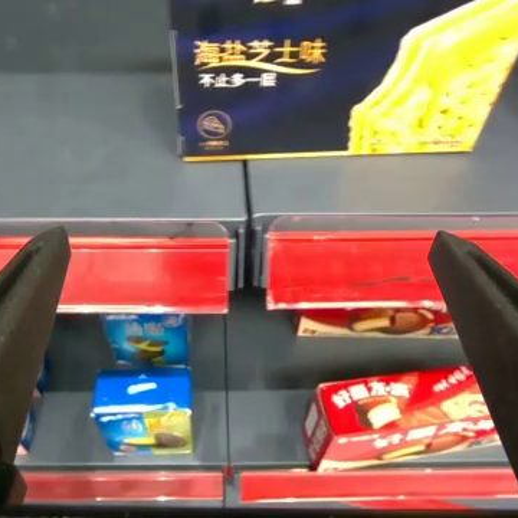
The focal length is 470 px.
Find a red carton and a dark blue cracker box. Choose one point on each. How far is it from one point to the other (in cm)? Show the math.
Red carton: pixel (402, 416), depth ≈ 46.2 cm
Dark blue cracker box: pixel (143, 397), depth ≈ 45.3 cm
Difference in the image plane ≈ 25.5 cm
Depth difference = 46.2 - 45.3 = 0.9 cm
Total distance = √(difference in the image plane² + depth difference²) = √(25.5² + 0.9²) = 25.5 cm
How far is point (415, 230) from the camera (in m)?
0.224
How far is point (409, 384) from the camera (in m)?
0.480
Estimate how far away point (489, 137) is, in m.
0.264
